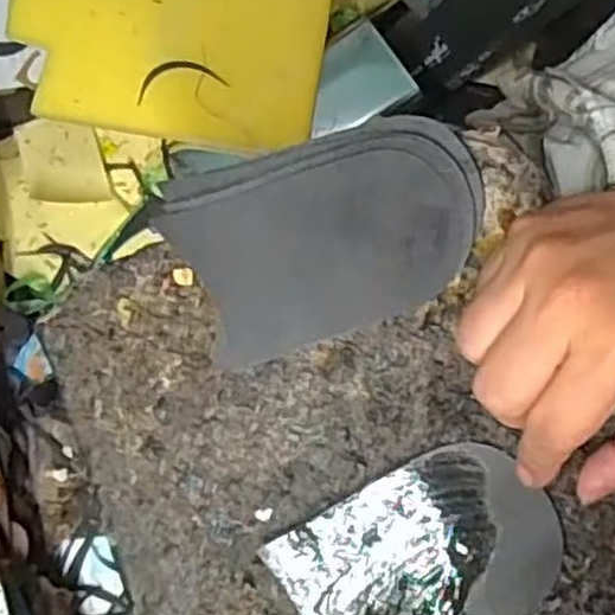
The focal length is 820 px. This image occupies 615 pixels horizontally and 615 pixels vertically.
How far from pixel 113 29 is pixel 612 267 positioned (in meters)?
0.556

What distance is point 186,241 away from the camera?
377mm

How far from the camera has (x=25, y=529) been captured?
80.9 cm

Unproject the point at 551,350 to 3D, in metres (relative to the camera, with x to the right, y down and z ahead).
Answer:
(0.090, 0.015, 0.304)

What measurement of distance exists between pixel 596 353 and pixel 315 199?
0.458ft

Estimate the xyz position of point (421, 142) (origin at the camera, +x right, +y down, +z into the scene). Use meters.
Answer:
(0.051, -0.074, 0.360)

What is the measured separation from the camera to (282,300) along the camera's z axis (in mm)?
372

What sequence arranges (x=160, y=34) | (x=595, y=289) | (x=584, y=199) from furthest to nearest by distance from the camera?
(x=160, y=34) > (x=584, y=199) > (x=595, y=289)

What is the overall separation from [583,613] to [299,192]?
21.2 centimetres

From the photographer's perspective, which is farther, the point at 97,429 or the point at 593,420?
the point at 97,429

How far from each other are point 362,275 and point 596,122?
13.3 cm

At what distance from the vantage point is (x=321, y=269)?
36.9 centimetres

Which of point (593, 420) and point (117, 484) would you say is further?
point (117, 484)

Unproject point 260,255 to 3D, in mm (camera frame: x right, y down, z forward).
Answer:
(-21, -24, 372)

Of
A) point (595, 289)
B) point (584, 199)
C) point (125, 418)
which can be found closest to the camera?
point (595, 289)

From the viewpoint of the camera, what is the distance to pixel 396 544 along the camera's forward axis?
1.174 ft

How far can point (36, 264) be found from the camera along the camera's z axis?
2.847 feet

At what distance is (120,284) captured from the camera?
1.266 ft

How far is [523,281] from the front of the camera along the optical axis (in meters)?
0.312

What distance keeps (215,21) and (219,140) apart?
107 mm

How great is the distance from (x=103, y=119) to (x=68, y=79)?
47 mm

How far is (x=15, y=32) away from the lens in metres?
0.714

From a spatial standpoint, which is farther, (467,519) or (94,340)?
(94,340)
